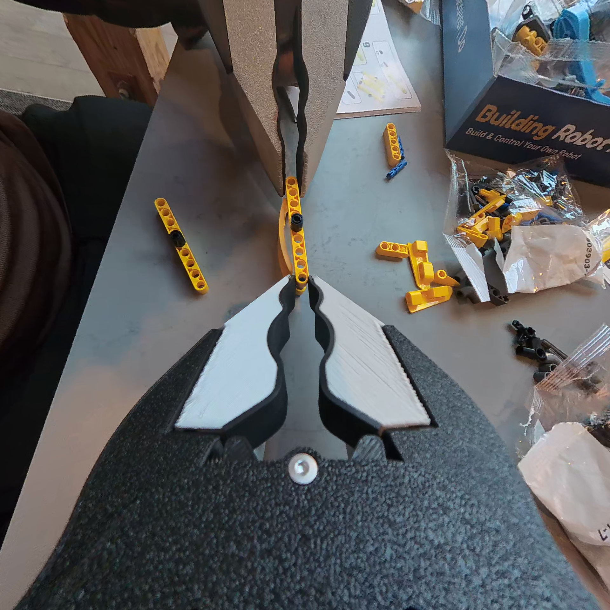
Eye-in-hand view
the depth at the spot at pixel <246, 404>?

Depth: 6.8 cm.

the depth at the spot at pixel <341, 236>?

Depth: 19.3 cm.

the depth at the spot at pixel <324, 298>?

Depth: 11.4 cm.

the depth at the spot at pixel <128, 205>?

Depth: 17.5 cm.

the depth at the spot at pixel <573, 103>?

Depth: 18.7 cm.

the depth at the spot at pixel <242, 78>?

Depth: 13.4 cm.

